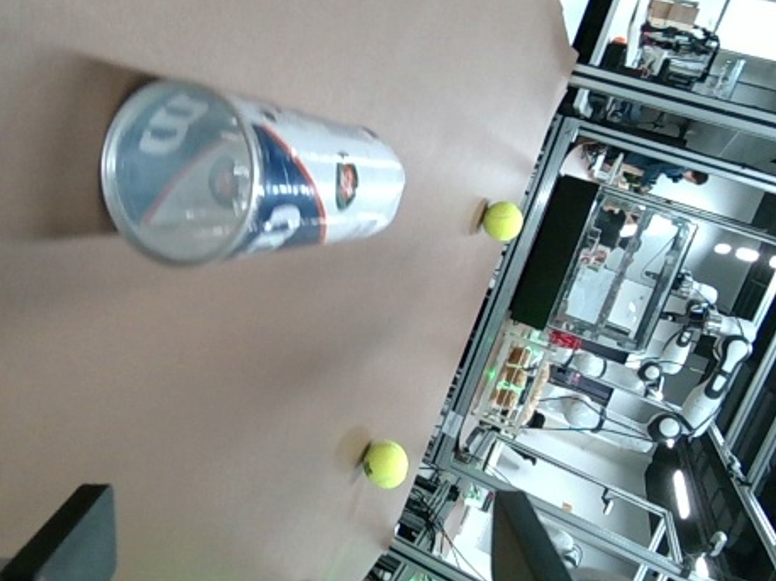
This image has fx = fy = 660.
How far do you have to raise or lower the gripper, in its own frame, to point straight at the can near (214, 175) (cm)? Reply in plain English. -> On the wrist cam picture, the can near (214, 175) is away from where the fingers aim, vertically, by 9.5 cm up.
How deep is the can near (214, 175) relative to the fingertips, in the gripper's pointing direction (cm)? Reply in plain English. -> The axial distance from the jaws to the can near (214, 175) is 10.8 cm.
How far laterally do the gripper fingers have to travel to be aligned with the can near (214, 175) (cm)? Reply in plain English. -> The left/right displacement of the can near (214, 175) relative to the tool tip is 4.3 cm left.
